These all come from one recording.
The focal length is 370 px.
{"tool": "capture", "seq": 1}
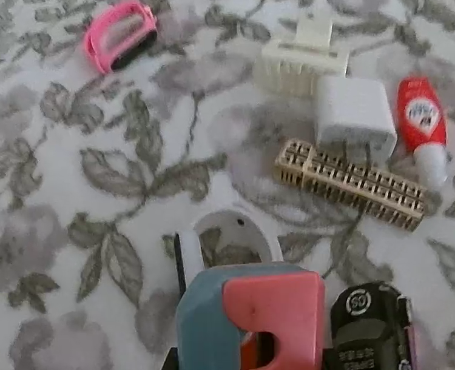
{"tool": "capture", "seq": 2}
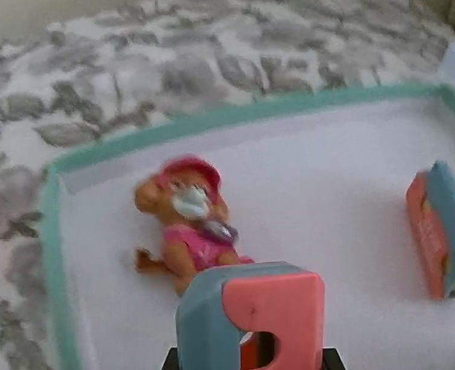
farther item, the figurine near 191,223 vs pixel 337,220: pixel 337,220
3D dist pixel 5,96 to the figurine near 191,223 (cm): 25.8
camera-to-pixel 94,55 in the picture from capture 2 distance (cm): 33.3
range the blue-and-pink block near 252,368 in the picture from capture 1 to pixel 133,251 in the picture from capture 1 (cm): 11.3
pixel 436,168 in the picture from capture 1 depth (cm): 17.9
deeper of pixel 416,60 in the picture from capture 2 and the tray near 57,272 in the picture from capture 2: pixel 416,60 in the picture from capture 2
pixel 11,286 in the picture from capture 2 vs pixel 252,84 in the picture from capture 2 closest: pixel 11,286 in the picture from capture 2
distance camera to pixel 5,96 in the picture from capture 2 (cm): 30.6
